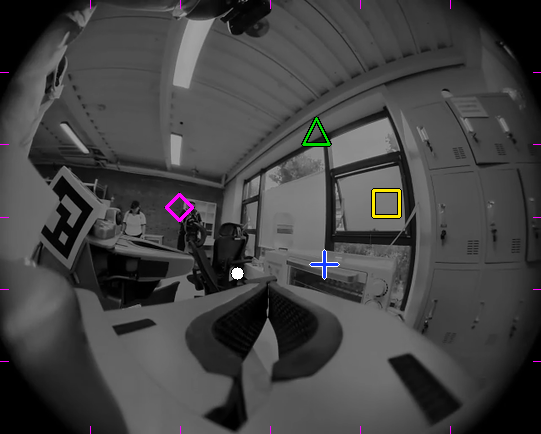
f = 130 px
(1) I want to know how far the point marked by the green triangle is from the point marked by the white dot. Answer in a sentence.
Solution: The point marked by the green triangle and the point marked by the white dot sit about 2.21 m from each other.
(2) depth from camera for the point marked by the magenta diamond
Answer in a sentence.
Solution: The camera sees the point marked by the magenta diamond at a depth of 3.34 m.
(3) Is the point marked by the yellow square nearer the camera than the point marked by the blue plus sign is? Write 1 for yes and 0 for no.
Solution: 0
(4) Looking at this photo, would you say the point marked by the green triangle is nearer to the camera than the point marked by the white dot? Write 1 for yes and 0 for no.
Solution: 0
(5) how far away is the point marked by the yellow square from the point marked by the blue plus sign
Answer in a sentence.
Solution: Going straight from the point marked by the blue plus sign to the point marked by the yellow square covers 1.31 m.
